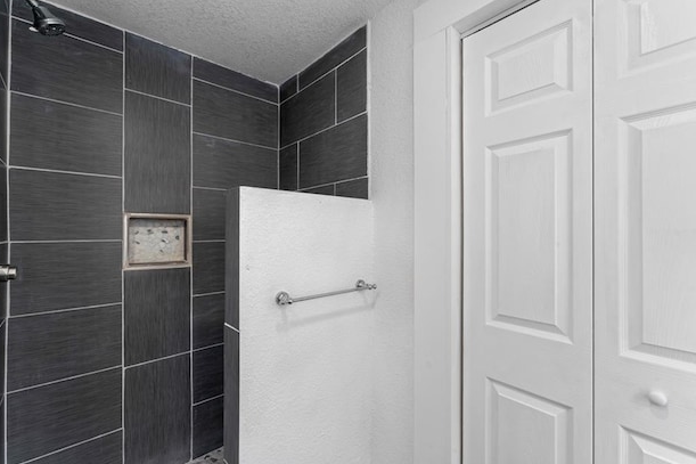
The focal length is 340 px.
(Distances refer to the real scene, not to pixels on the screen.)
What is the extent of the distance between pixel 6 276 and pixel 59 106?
0.76 m

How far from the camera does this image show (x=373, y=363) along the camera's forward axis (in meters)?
1.40

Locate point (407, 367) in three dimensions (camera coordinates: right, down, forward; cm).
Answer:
(22, 50, 125)

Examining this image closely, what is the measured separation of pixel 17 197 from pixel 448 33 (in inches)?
63.2

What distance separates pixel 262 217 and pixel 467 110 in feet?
2.43

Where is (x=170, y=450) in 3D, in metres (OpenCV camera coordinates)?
(-0.81, 0.99, 1.56)

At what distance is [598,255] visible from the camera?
839 millimetres

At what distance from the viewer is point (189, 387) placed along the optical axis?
64.6 inches

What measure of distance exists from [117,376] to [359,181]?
1297 millimetres

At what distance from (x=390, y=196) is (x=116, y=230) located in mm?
1145

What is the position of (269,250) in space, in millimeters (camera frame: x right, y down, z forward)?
(-251, 59, 1100)

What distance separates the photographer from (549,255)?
922mm

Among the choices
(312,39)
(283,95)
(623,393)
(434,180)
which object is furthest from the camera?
(283,95)

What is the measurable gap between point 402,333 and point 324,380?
335 mm

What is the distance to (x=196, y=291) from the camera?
1666 mm

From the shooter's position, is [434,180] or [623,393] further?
[434,180]

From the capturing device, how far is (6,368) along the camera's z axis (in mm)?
1212

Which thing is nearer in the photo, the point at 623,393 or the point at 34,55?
the point at 623,393

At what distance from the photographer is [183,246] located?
5.39ft

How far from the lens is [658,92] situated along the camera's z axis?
749 millimetres

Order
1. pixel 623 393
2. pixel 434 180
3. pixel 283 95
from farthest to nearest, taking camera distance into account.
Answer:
1. pixel 283 95
2. pixel 434 180
3. pixel 623 393

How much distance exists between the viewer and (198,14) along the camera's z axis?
4.50 ft

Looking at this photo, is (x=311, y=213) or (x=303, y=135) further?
(x=303, y=135)
